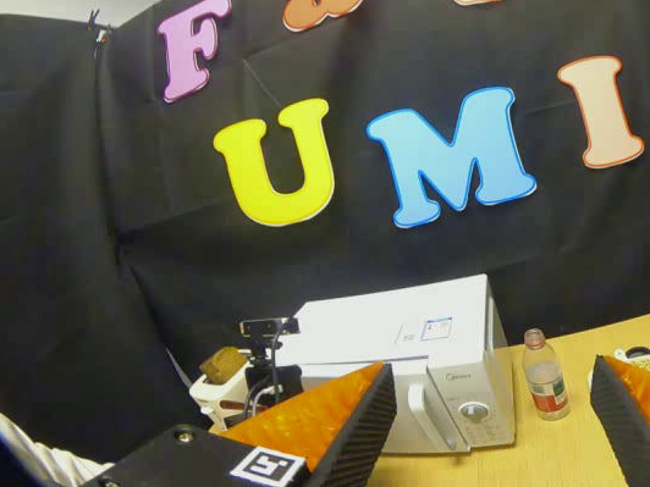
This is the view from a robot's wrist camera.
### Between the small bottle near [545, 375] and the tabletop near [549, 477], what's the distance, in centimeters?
The vector from the small bottle near [545, 375] to the tabletop near [549, 477] has a length of 19.6cm.

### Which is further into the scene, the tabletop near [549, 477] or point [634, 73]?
Of the tabletop near [549, 477] and point [634, 73], the one farther from the camera is point [634, 73].

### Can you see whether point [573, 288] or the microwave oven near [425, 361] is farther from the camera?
Given point [573, 288] and the microwave oven near [425, 361], the farther one from the lens is point [573, 288].

